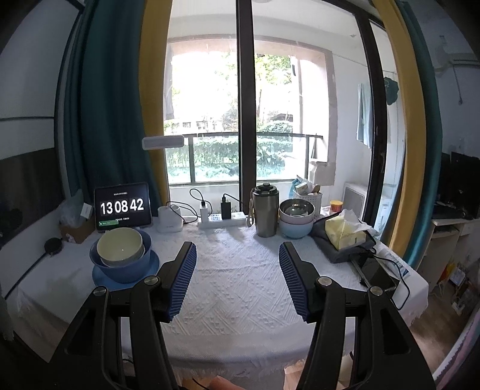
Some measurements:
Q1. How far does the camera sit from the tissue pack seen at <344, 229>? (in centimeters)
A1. Around 46.2 centimeters.

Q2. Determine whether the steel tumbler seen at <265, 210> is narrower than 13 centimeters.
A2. Yep.

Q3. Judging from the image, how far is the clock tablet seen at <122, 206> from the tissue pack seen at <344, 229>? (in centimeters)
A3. It comes to 78.9 centimeters.

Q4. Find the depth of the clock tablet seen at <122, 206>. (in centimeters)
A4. About 63.1 centimeters from the camera.

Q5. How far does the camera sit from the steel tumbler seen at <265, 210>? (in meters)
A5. I'd estimate 0.582 meters.

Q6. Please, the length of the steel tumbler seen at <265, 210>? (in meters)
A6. 0.184 meters or so.

